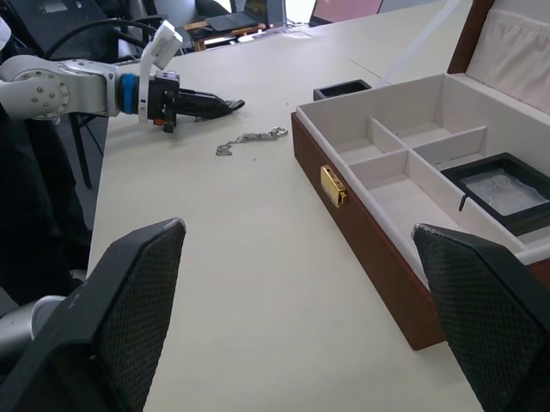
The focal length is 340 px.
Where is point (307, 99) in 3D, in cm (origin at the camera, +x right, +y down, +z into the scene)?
(4.5, -14.3, 46.0)

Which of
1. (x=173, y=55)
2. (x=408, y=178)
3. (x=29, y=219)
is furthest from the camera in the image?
(x=29, y=219)

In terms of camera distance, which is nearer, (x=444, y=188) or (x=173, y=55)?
(x=444, y=188)

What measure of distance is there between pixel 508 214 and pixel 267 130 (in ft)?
0.862

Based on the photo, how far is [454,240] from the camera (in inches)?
3.22

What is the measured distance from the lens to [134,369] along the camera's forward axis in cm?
6.5

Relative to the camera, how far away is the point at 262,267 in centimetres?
25.1

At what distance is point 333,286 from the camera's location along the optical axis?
0.759ft

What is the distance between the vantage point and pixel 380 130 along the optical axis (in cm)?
32.6

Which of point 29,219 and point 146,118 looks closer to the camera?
point 146,118

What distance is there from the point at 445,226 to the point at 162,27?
358mm

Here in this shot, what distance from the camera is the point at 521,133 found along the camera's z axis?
26.7 cm

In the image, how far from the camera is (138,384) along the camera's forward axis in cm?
6.8

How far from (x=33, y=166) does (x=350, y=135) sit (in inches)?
30.79

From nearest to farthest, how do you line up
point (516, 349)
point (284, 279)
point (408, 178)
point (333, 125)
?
point (516, 349)
point (284, 279)
point (408, 178)
point (333, 125)

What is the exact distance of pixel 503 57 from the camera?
30.1 centimetres

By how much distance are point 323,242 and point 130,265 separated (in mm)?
207

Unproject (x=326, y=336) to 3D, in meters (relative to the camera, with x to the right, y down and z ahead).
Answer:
(0.032, 0.082, 0.204)

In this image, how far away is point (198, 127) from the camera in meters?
0.433

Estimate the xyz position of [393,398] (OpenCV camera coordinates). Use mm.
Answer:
(63, 103, 174)

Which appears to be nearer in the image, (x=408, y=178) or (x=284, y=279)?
(x=284, y=279)

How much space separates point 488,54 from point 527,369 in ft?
1.134

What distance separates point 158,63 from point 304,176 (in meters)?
0.227
